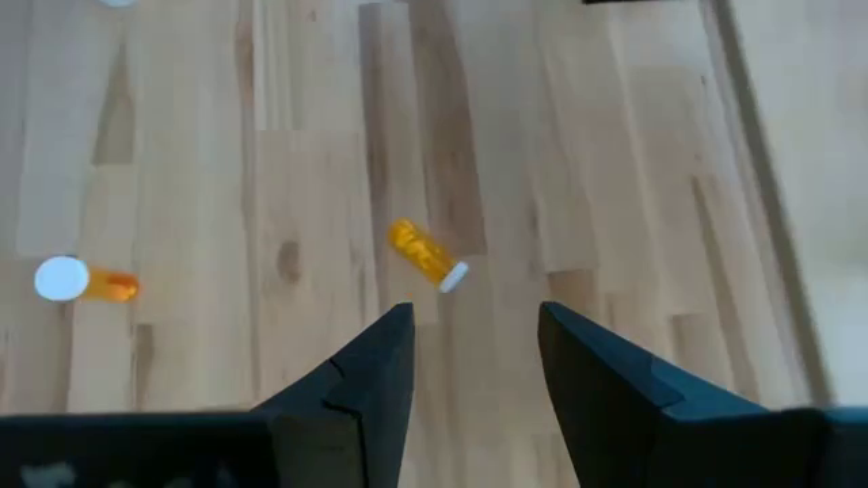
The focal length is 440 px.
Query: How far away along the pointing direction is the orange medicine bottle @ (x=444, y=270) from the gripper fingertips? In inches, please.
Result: 8.3
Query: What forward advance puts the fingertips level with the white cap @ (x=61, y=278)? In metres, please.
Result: 0.142
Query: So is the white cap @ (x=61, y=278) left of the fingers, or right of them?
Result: left
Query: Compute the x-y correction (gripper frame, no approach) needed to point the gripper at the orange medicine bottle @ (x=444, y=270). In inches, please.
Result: left by 0.4 / down by 3.2
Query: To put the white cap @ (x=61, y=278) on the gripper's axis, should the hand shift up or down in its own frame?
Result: down
